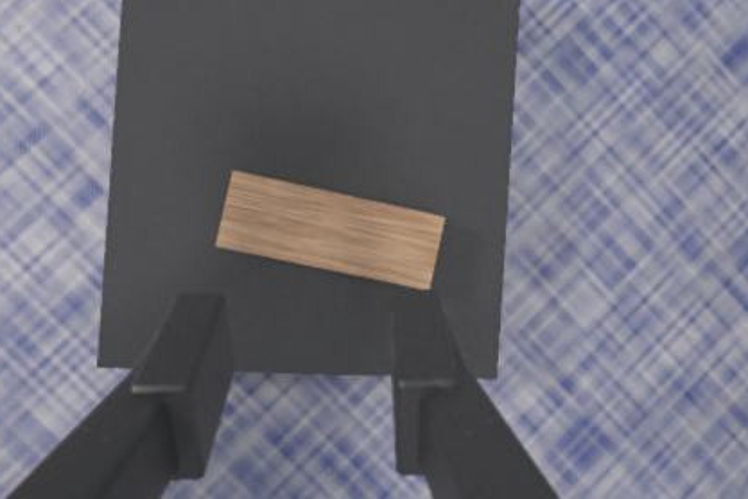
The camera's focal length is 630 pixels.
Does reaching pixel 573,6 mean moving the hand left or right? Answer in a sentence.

From the hand's current position, pixel 573,6 is to the right.

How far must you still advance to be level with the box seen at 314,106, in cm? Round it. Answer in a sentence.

The gripper's remaining advance to be level with the box seen at 314,106 is 12 cm.

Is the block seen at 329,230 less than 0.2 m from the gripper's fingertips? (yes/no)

Yes

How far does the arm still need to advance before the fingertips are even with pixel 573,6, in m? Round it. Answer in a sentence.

The fingertips would come level with pixel 573,6 after a forward move of 0.20 m.

